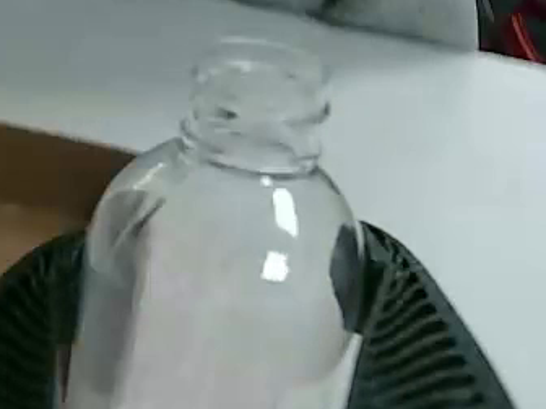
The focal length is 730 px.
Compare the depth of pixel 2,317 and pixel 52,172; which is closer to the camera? Should be pixel 2,317.
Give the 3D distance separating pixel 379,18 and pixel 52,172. ~243 millimetres
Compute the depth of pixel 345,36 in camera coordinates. The camera is 500 millimetres from pixel 345,36.
